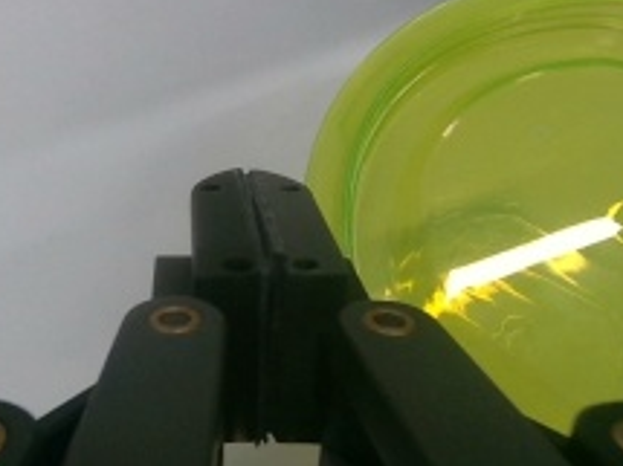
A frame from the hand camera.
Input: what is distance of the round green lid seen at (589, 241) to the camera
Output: ~166 millimeters.
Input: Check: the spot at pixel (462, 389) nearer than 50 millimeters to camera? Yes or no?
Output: No.
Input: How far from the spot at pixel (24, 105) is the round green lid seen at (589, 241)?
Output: ~162 millimeters.
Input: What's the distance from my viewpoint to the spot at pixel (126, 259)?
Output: ~162 millimeters.
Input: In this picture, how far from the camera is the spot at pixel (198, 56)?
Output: ~197 millimeters.
